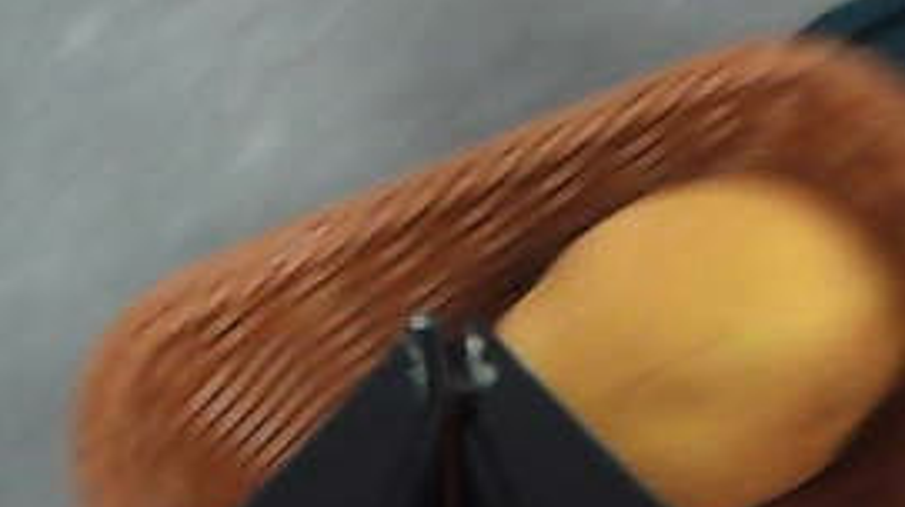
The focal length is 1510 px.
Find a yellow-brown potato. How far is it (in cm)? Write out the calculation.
Pixel: (726, 325)
Opposite edges: (611, 215), (843, 446)
Size in pixels = √((843 − 611)² + (446 − 215)²) = 327 px
True size ≈ 6.5 cm
Depth = focal length × true size / size in pixels = 1510 × 6.5 / 327 = 30.0 cm
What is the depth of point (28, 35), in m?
0.489
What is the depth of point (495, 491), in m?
0.100
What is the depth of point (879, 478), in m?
0.330
